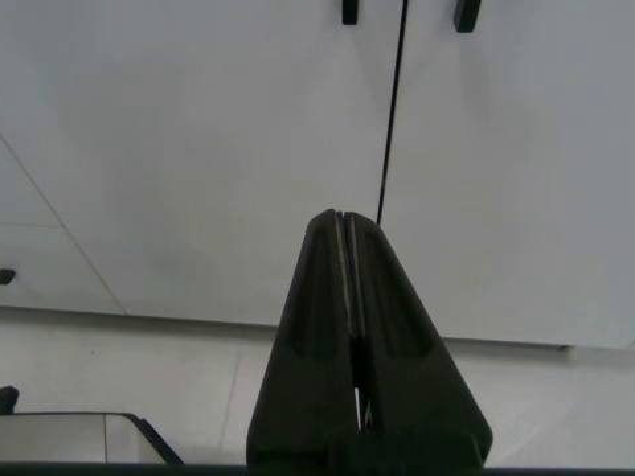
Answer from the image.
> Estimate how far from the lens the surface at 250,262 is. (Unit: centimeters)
Maybe 62.4 centimeters.
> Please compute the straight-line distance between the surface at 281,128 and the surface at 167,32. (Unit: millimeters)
About 132 millimeters apart.
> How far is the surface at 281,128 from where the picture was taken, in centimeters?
Depth: 42.7 centimeters.
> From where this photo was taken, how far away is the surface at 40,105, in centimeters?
It's 41.2 centimeters away.
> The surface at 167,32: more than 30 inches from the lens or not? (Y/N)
N
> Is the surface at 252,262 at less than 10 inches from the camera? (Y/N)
N
